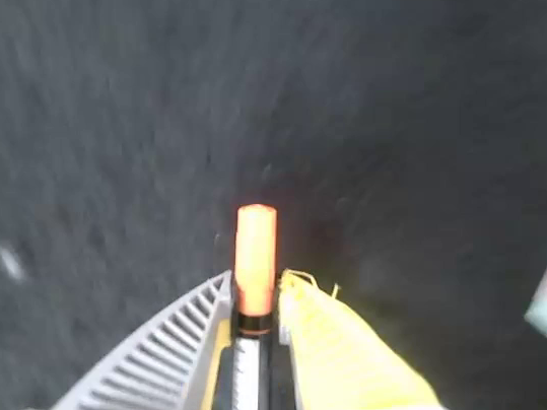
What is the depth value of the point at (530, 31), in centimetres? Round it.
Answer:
Estimated at 15 cm.
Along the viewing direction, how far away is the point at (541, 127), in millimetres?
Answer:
The point at (541, 127) sits about 155 mm away.
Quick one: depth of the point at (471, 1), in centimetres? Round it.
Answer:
The camera is 15 cm from the point at (471, 1).
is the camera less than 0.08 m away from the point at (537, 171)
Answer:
no
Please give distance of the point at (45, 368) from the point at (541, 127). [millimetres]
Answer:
About 189 mm, straight-line.
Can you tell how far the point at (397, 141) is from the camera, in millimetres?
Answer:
The camera is 154 mm from the point at (397, 141).
